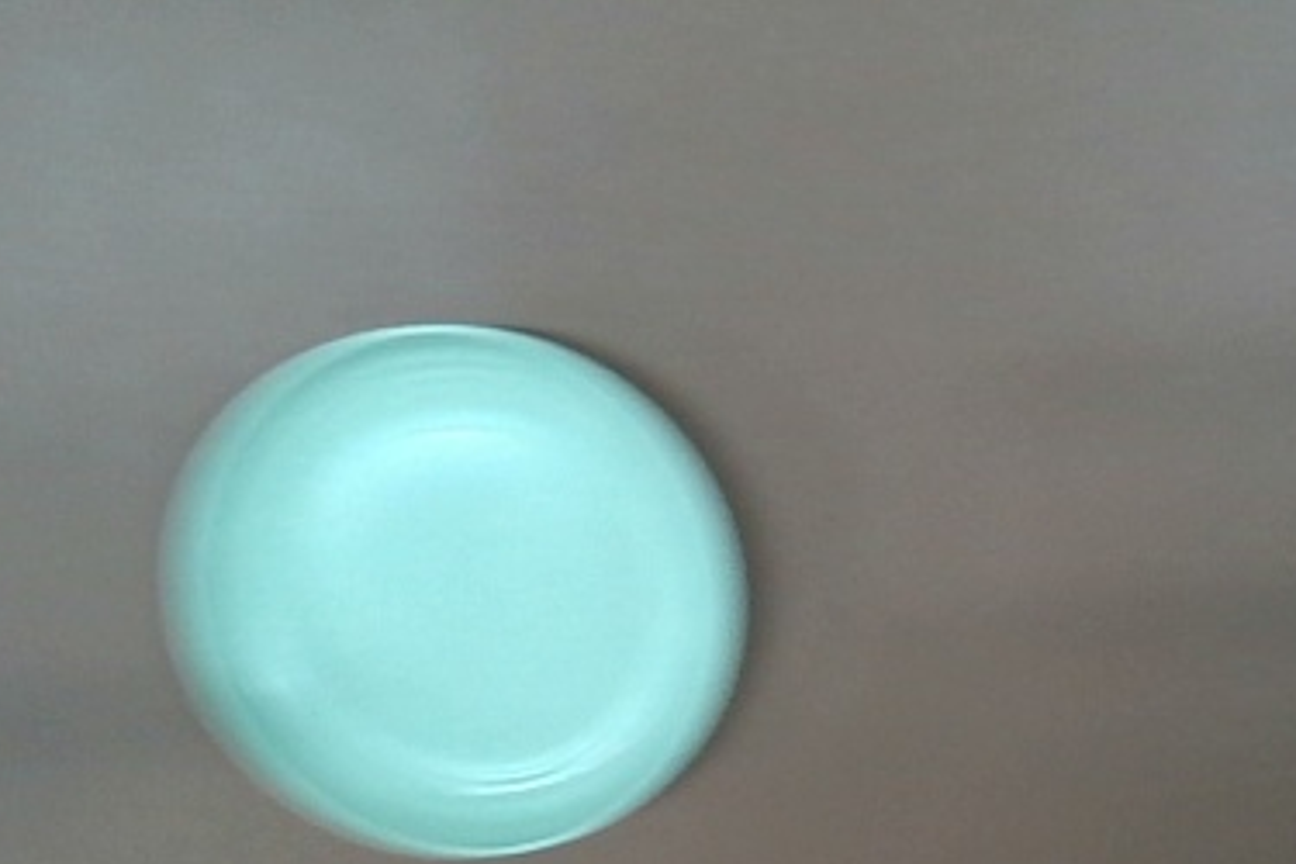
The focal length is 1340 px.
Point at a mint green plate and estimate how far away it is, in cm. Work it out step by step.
Position in the image: (457, 568)
Opposite edges: (167, 590), (744, 590)
Size in pixels = 744 - 167 = 577 px
True size ≈ 21.8 cm
Depth = focal length × true size / size in pixels = 1340 × 21.8 / 577 = 50.6 cm
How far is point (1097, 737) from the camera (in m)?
0.542
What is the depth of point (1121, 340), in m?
0.500
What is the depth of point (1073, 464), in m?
0.512
